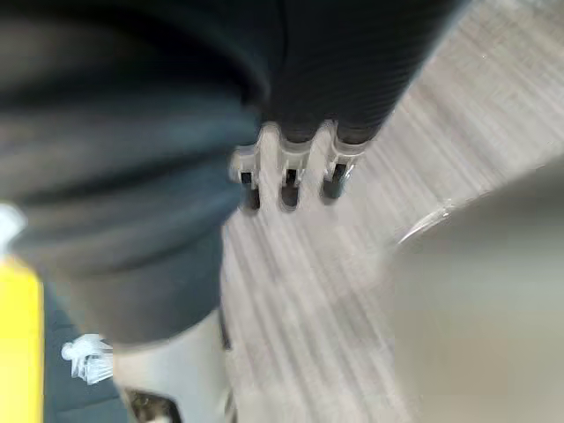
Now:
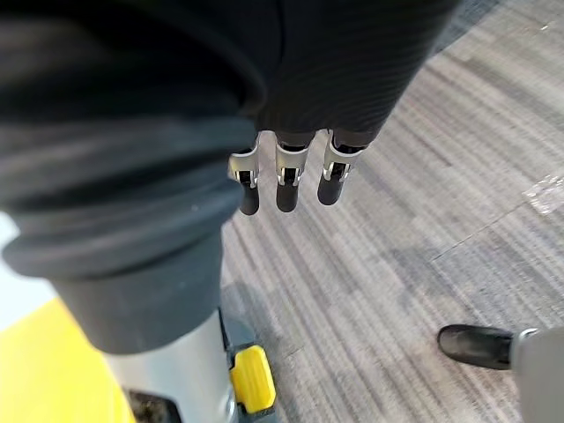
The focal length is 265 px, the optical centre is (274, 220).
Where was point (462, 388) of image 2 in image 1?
[345, 371]
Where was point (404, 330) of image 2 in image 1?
[310, 317]
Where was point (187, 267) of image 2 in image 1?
on the gripper
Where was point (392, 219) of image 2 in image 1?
[318, 218]
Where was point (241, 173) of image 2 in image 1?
on the gripper
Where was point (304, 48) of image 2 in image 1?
on the gripper
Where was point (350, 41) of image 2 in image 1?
on the gripper
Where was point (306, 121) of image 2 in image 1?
on the gripper
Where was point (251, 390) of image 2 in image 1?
hidden
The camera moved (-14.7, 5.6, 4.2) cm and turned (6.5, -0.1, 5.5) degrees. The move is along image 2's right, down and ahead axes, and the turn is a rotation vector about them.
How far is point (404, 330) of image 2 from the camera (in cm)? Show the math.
Same point in image 1: (310, 317)
Lens distortion: small
Corrected for the turn = (310, 317) rotated by (-6.5, 0.1, -5.5) degrees = (323, 348)
Shift in x = 323 - 404 = -81 px
Pixels from centre = 323 - 274 = 49 px
Depth = (focal length · move right - pixels from centre · move ahead) / shift = (265 · (-14.7) - 49 · 4.2) / (-81) = (-3895.5 - 205.8) / (-81) = -4101.3 / (-81) = 50.6 cm
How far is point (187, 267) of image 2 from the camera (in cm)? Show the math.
Same point in image 1: it moves with the camera, so can't triangulate
Depth by eye ≈ 5.8 cm
